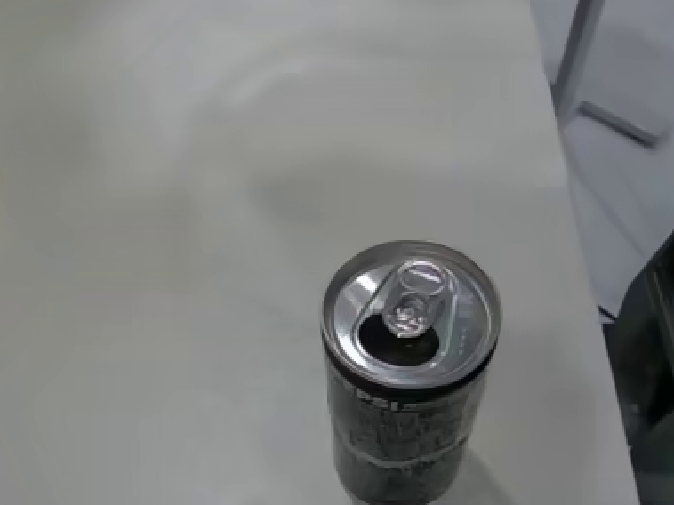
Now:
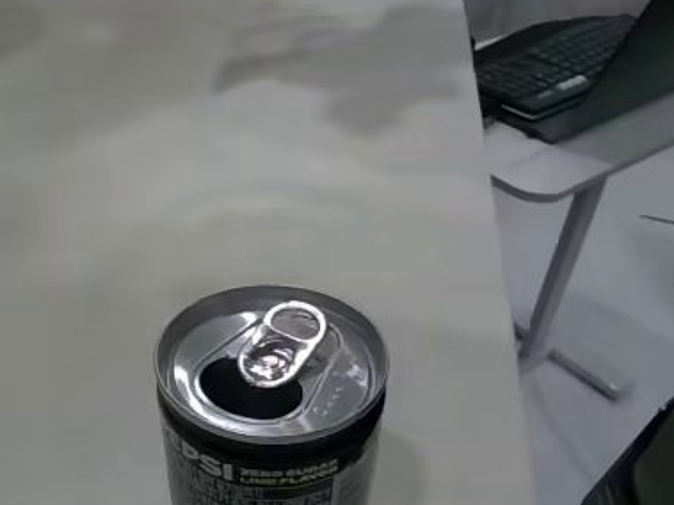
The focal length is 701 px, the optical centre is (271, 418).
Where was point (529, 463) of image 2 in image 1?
[593, 304]
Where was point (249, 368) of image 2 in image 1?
[394, 323]
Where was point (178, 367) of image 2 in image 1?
[340, 328]
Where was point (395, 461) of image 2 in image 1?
hidden
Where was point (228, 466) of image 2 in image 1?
[394, 403]
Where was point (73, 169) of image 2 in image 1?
[109, 60]
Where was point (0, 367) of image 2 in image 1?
[120, 292]
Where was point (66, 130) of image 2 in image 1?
[85, 11]
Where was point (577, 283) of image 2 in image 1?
[606, 16]
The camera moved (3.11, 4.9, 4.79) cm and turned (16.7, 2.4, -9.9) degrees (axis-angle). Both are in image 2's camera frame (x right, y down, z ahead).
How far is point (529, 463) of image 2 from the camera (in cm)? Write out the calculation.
Match in image 1: (593, 304)
Lens distortion: small
With the camera's turn undone = (593, 304) rotated by (-16.7, -2.4, 9.9) degrees = (557, 563)
Disparity in y = 563 - 463 = 100 px
Pixels from centre = 563 - 418 = 145 px
Depth = (focal length × move down - pixels from centre × move ahead) / disparity = (701 × 4.9 - 145 × 4.79) / 100 = (3434.9 - 694.55) / 100 = 2740.35 / 100 = 27.4 cm
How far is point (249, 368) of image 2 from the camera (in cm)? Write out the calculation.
Match in image 1: (394, 323)
Lens distortion: small
With the camera's turn undone = (394, 323) rotated by (-16.7, -2.4, 9.9) degrees = (361, 548)
Disparity in y = 548 - 368 = 180 px
Pixels from centre = 548 - 418 = 130 px
Depth = (focal length × move down - pixels from centre × move ahead) / disparity = (701 × 4.9 - 130 × 4.79) / 180 = (3434.9 - 622.7) / 180 = 2812.2 / 180 = 15.6 cm
